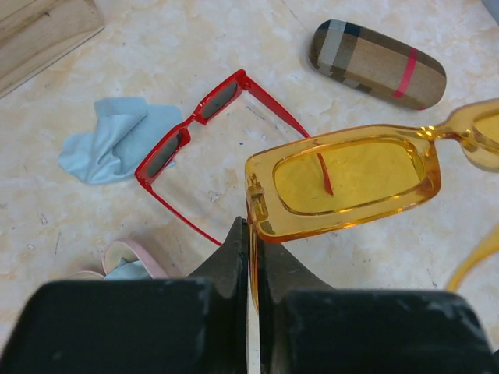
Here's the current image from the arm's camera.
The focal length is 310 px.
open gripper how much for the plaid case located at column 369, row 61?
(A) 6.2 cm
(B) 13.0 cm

A

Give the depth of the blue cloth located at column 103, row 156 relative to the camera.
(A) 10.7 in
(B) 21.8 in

A

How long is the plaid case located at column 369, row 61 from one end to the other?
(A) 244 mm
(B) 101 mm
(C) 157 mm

C

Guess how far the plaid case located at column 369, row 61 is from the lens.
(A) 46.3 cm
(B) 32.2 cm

B

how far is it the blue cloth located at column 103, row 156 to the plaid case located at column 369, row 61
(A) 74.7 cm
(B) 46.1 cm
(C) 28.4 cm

C

